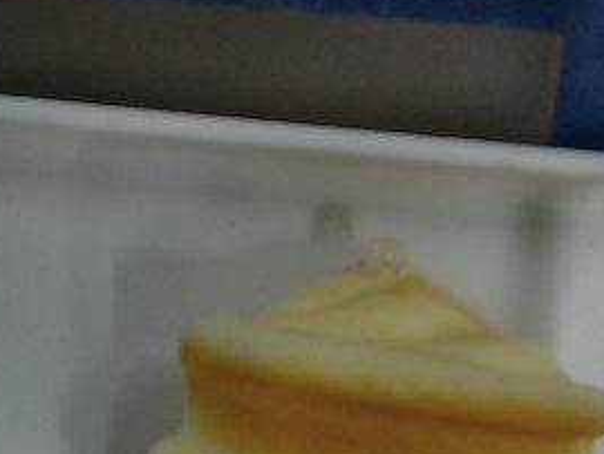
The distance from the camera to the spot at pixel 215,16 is 6 in.
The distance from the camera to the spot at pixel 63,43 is 6 in.
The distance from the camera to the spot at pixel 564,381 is 6 in.
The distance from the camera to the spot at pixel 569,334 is 6 in.
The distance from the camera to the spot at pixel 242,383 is 5 in.
